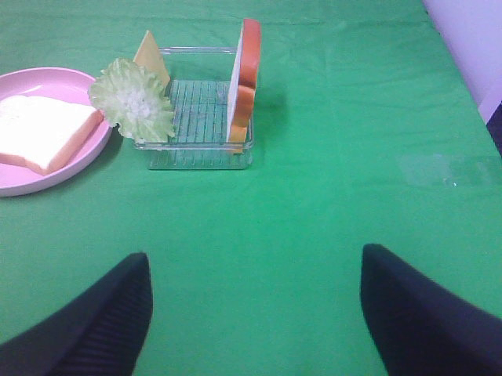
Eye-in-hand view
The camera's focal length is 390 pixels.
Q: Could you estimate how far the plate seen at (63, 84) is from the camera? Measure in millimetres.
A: 536 millimetres
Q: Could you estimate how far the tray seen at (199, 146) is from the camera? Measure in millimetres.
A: 435 millimetres
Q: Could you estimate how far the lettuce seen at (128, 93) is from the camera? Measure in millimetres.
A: 444 millimetres
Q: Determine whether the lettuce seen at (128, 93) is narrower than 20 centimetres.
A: yes
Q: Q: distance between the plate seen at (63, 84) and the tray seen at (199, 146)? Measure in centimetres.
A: 23.9 centimetres
